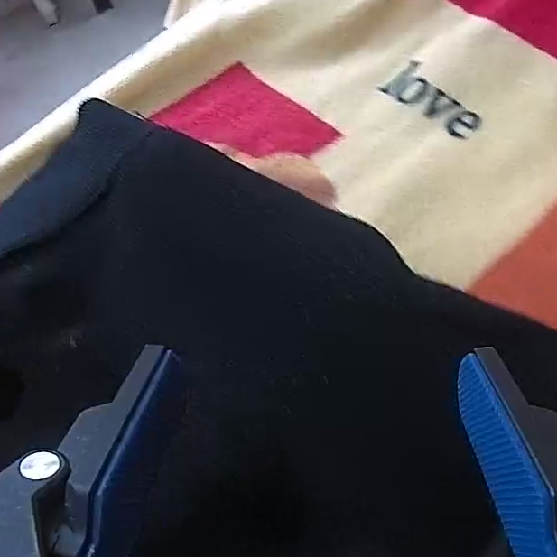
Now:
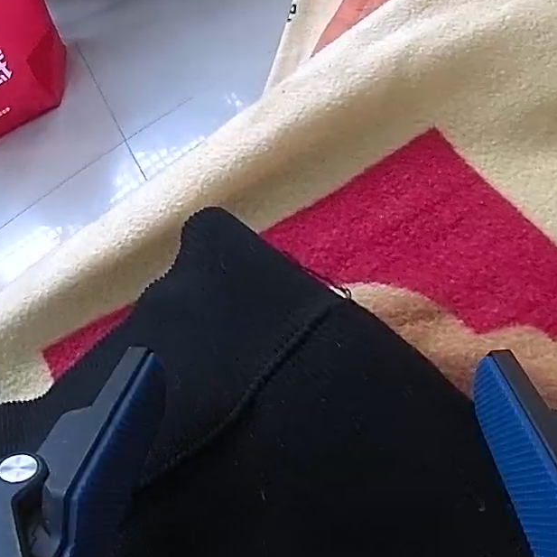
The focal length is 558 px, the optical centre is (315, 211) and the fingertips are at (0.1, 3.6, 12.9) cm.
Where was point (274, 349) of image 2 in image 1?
[126, 152]
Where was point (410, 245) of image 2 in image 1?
[217, 121]
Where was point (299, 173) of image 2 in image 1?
[150, 94]
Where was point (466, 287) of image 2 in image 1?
[251, 137]
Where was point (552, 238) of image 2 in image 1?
[308, 109]
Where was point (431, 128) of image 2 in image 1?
[237, 62]
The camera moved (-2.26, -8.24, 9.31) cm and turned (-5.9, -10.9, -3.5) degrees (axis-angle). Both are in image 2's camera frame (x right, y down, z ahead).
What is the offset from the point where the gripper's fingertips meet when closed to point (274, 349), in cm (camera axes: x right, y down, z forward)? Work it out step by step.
Match in image 1: (126, 152)
Lens distortion: small
Corrected for the turn = (126, 152) rotated by (5.9, 10.9, 3.5) degrees = (242, 89)
Shift in y = 89 - 349 = -260 px
Pixels from centre = 89 - 211 = -122 px
Depth = (focal length * move down - pixels from centre * move ahead) / shift = (558 * (-8.24) - (-122) * 9.31) / (-260) = (-4597.92 - (-1135.82)) / (-260) = -3462.1 / (-260) = 13.3 cm
Right of the camera = (x - centre x) * depth / focal length = (274 - 315) * 13.3 / 558 = -1.0 cm
Down from the camera = (y - centre y) * depth / focal length = (349 - 211) * 13.3 / 558 = 3.3 cm
From the fingertips = (right, down, depth) - fingertips = (-1.0, 3.3, 13.3) - (0.1, 3.6, 12.9) = (-1.1, -0.3, 0.4) cm
Between the fingers? yes
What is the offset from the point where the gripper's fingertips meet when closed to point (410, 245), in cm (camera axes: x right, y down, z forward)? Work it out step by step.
Match in image 1: (217, 121)
Lens distortion: small
Corrected for the turn = (217, 121) rotated by (5.9, 10.9, 3.5) degrees = (331, 60)
Shift in y = 60 - 245 = -185 px
Pixels from centre = 60 - 211 = -151 px
Depth = (focal length * move down - pixels from centre * move ahead) / shift = (558 * (-8.24) - (-151) * 9.31) / (-185) = (-4597.92 - (-1405.81)) / (-185) = -3192.11 / (-185) = 17.3 cm
Right of the camera = (x - centre x) * depth / focal length = (410 - 315) * 17.3 / 558 = 2.9 cm
Down from the camera = (y - centre y) * depth / focal length = (245 - 211) * 17.3 / 558 = 1.1 cm
From the fingertips = (right, down, depth) - fingertips = (2.9, 1.1, 17.3) - (0.1, 3.6, 12.9) = (2.8, -2.5, 4.4) cm
Between the fingers? no
